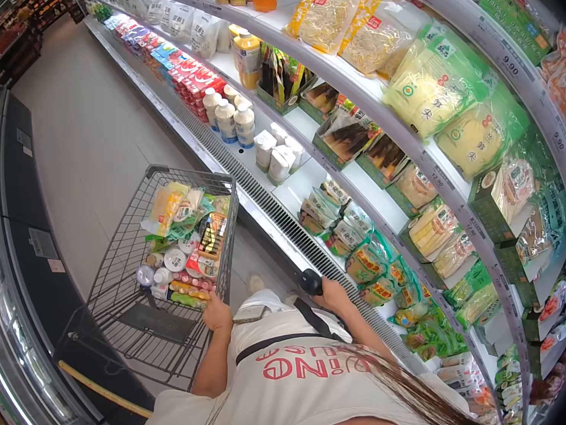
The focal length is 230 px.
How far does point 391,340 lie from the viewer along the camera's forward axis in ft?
3.099

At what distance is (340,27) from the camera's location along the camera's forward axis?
37.2 cm

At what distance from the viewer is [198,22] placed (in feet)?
2.270

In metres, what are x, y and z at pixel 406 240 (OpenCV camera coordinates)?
(0.390, 0.087, 0.653)

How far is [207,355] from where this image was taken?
19.12 inches

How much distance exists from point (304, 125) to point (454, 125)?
0.510 m

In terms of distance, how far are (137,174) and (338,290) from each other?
168.1 cm

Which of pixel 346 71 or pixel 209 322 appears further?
pixel 209 322

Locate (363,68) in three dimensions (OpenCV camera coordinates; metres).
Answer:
(0.174, -0.295, 0.394)

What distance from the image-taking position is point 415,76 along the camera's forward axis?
325 mm

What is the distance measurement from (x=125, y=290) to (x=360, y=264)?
3.238 feet

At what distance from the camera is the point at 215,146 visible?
3.652 feet

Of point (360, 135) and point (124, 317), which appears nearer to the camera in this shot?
point (360, 135)

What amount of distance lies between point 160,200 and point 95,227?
3.588 ft

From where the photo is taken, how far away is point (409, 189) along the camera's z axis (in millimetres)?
650

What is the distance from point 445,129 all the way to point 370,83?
179 mm

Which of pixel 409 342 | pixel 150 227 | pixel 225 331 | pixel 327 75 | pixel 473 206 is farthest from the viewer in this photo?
pixel 409 342

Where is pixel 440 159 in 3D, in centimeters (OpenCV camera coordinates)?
(31.3, -10.1, 37.2)

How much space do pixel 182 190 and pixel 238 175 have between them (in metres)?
0.318

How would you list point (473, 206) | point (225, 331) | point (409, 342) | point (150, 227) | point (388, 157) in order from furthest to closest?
1. point (409, 342)
2. point (150, 227)
3. point (388, 157)
4. point (225, 331)
5. point (473, 206)

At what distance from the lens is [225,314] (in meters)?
0.573

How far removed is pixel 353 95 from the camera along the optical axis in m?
0.434
